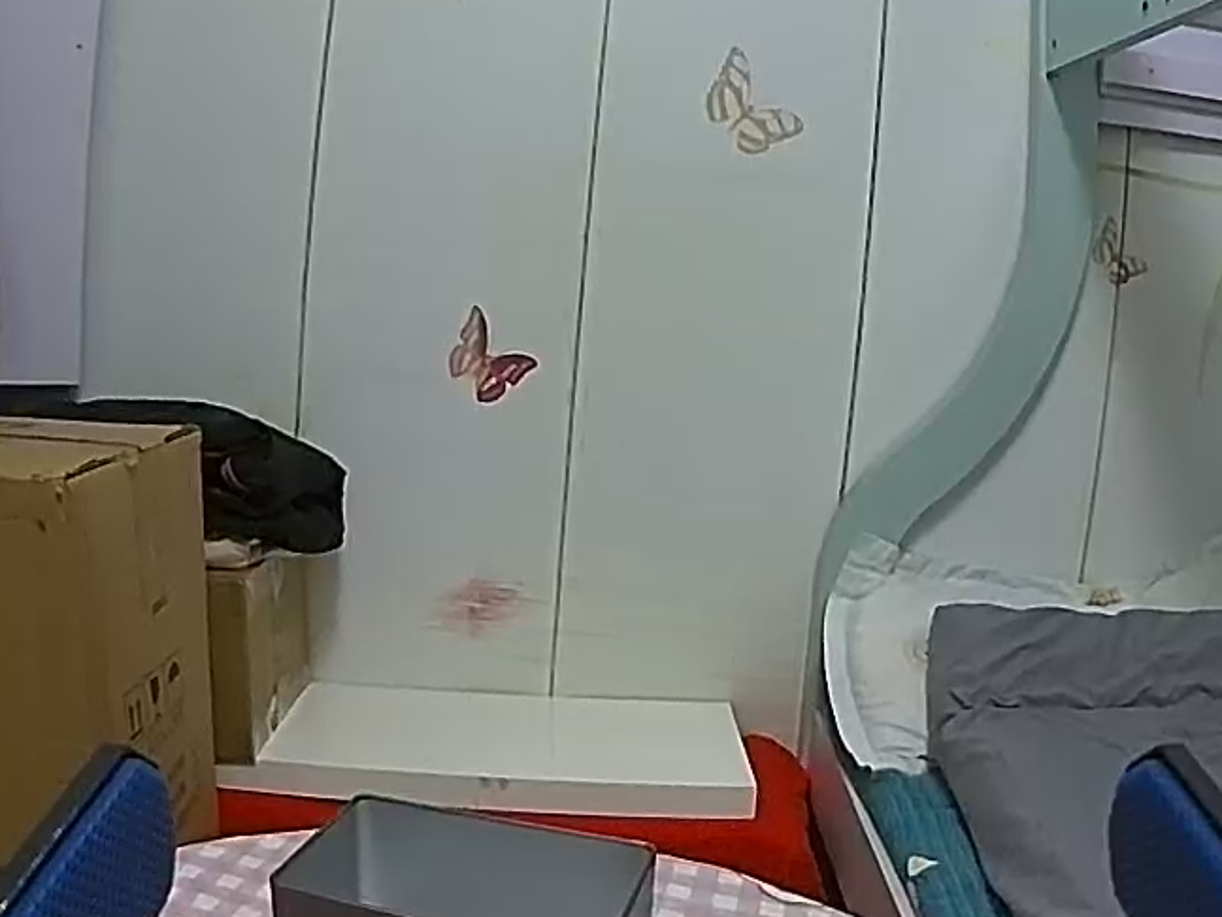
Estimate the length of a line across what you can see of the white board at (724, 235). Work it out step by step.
Physical span: about 38.3 cm
Opposite edges: (589, 224), (863, 248)
Span in the image = sqrt((863 - 589)^2 + (248 - 224)^2) = 275 px
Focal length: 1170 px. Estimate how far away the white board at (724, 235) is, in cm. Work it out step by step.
Depth = focal length * physical span / span in the image = 1170 * 38.3 / 275 = 162.9 cm
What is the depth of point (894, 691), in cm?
144.4
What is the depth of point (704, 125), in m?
1.579
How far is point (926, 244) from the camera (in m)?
1.604
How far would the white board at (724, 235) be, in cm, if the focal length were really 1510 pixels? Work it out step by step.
Depth = focal length * physical span / span in the image = 1510 * 38.3 / 275 = 210.3 cm
